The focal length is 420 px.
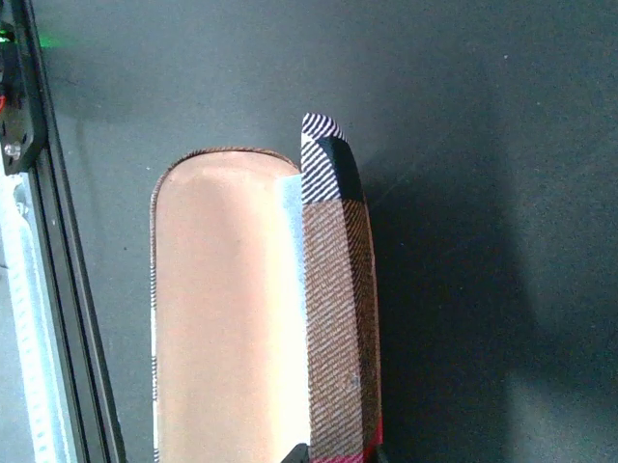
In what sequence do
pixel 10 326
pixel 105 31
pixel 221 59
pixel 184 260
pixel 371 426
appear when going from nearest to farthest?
pixel 371 426, pixel 184 260, pixel 221 59, pixel 105 31, pixel 10 326

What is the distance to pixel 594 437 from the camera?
10.7 centimetres

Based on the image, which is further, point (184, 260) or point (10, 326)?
point (10, 326)

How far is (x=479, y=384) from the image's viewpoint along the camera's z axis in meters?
0.127

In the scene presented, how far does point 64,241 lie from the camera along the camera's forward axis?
0.309 m

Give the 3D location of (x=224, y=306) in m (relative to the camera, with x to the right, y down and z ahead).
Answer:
(-0.029, 0.026, 0.148)

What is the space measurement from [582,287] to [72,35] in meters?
0.340

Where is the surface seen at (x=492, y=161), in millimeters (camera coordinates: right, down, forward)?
(56, -21, 123)

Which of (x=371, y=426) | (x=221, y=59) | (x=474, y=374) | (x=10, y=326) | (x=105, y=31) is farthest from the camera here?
(x=10, y=326)

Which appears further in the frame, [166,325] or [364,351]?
[166,325]

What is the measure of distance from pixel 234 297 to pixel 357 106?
81mm

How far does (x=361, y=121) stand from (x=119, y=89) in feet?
0.583

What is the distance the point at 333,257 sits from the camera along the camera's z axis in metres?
0.098

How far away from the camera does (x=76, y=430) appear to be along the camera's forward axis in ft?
0.970

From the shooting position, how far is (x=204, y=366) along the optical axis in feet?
0.490

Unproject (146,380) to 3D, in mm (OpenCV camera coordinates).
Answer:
(-91, 84, 243)

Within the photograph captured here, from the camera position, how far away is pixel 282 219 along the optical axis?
0.455 feet

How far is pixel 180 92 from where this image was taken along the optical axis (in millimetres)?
222

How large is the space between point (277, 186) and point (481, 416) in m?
0.096

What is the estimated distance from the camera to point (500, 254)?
12.2 centimetres

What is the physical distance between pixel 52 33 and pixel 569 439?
0.393 meters

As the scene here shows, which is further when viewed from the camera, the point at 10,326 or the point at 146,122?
the point at 10,326

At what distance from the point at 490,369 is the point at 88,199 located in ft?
0.869
